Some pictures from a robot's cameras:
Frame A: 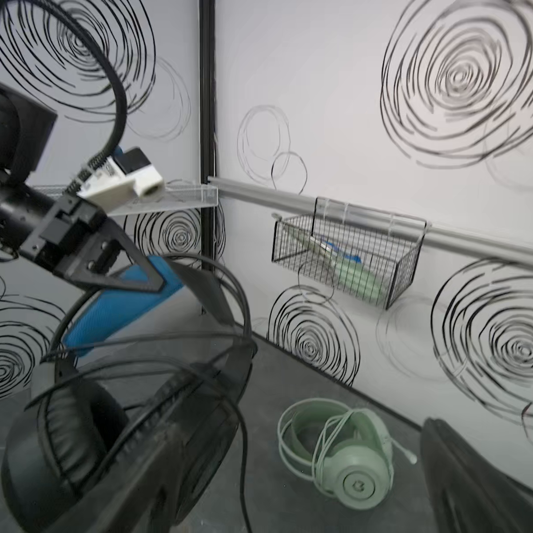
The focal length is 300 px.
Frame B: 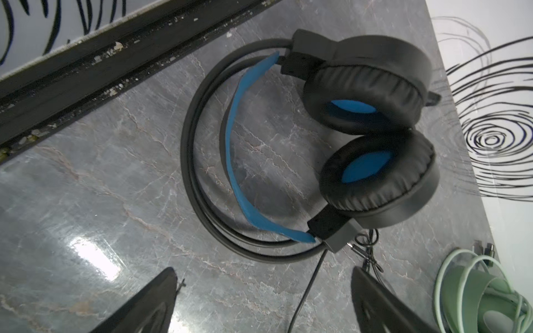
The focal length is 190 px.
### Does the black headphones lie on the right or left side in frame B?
right

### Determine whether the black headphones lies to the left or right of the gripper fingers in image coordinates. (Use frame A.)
left

